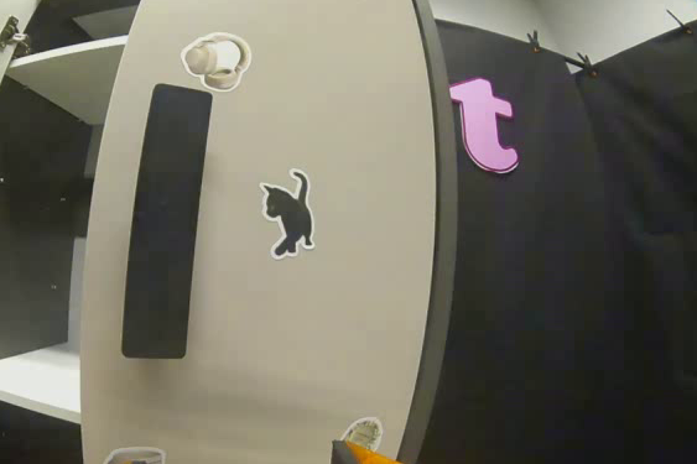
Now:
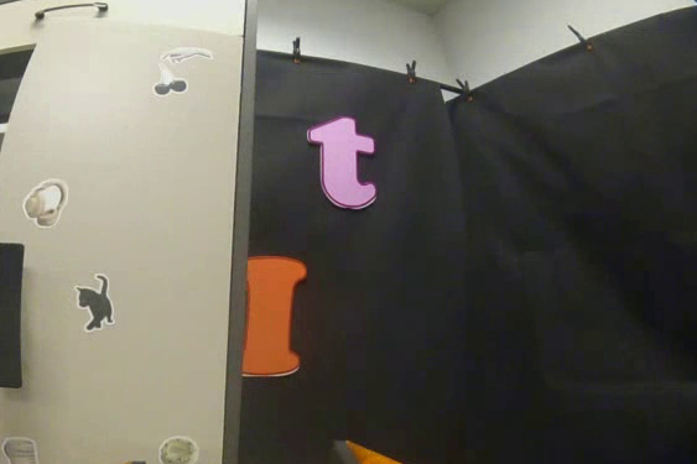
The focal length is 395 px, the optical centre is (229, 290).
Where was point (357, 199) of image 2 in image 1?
[500, 163]
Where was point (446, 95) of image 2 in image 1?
[570, 68]
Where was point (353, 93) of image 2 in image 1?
[483, 55]
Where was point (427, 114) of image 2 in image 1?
[557, 84]
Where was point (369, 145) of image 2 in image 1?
[507, 108]
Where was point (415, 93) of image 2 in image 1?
[542, 62]
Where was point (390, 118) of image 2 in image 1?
[522, 84]
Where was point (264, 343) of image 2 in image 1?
hidden
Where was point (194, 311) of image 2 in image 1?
[398, 244]
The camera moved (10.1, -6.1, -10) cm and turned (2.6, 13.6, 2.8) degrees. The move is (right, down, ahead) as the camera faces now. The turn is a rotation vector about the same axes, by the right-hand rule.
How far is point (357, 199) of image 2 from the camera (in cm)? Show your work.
Match in image 1: (500, 163)
Lens distortion: too large to triangulate
Estimated depth ≈ 101.7 cm
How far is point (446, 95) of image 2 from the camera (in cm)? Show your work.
Match in image 1: (570, 68)
Lens distortion: too large to triangulate
Estimated depth ≈ 108.6 cm
